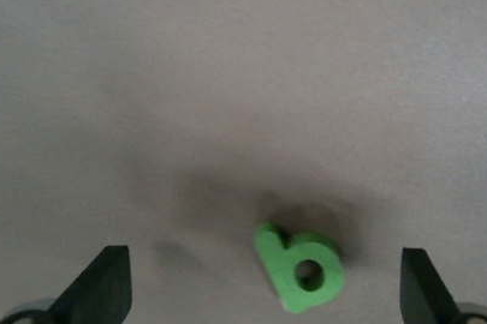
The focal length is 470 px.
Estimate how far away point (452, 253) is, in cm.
16.6
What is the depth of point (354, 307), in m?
0.168
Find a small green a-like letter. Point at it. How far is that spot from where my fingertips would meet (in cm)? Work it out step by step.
Where the fingertips would meet: pixel (265, 274), depth ≈ 16.4 cm
Small green a-like letter: pixel (281, 255), depth ≈ 15.6 cm
Forward = object depth − fingertip depth = 15.6 − 16.4 = -0.8 cm
Right of the fingertips ≈ 0.6 cm
Down from the fingertips ≈ -1.0 cm
Total distance = √(forward² + right² + down²) = √((-0.8)² + 0.6² + (-1.0)²) = 1.4 cm
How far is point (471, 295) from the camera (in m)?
0.168
